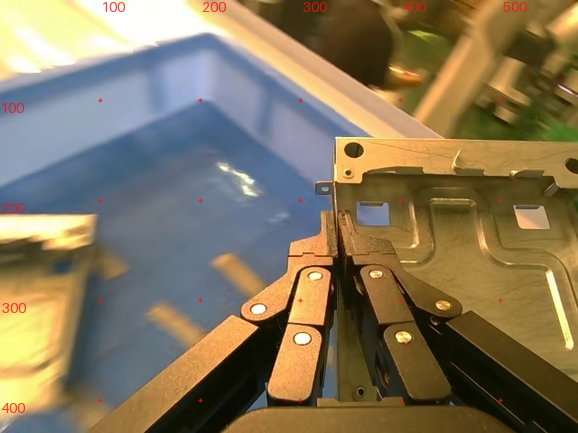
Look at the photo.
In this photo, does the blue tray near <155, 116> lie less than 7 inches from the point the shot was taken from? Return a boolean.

False

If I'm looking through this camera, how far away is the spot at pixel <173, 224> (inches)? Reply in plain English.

From the lens, the spot at pixel <173, 224> is about 12.2 inches away.

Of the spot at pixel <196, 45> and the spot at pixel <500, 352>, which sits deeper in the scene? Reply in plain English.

Between the spot at pixel <196, 45> and the spot at pixel <500, 352>, the object deeper in the scene is the spot at pixel <196, 45>.

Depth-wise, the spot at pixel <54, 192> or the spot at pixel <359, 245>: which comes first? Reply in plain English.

Comparing the spot at pixel <54, 192> and the spot at pixel <359, 245>, the smaller distance from the camera belongs to the spot at pixel <359, 245>.

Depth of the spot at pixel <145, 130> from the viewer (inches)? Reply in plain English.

Measured from the camera, the spot at pixel <145, 130> is 14.3 inches away.

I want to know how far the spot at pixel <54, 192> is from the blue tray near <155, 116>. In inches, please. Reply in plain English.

Measured in 3D, the distance from the spot at pixel <54, 192> to the blue tray near <155, 116> is 4.4 inches.

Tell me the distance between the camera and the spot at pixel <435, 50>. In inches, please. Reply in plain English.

The spot at pixel <435, 50> is at a depth of 101.9 inches.

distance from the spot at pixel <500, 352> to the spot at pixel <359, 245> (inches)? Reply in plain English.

The distance separating the spot at pixel <500, 352> and the spot at pixel <359, 245> is roughly 2.2 inches.

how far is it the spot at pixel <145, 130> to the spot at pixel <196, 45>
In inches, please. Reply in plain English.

The 3D distance between the spot at pixel <145, 130> and the spot at pixel <196, 45> comes to 3.5 inches.

